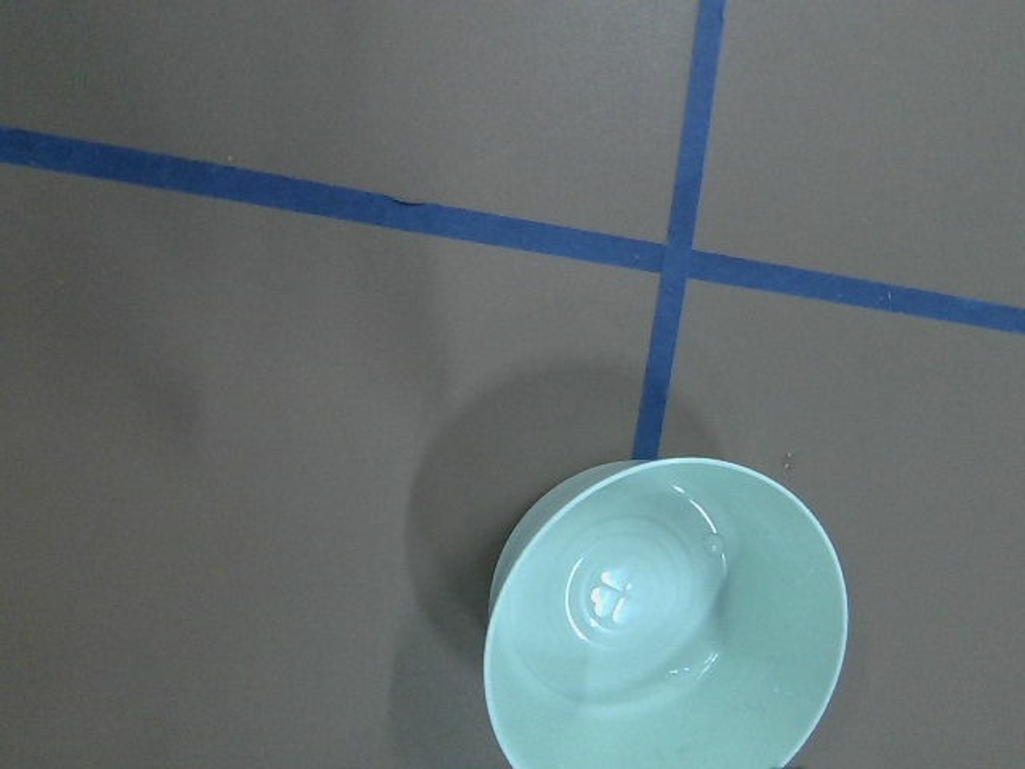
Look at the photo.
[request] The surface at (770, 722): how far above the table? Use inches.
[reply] 1.4 inches
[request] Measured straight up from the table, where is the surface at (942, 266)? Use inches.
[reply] 0.0 inches
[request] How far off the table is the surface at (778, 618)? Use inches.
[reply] 0.9 inches
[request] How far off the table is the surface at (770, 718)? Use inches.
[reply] 1.3 inches
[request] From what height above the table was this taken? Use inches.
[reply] 9.6 inches
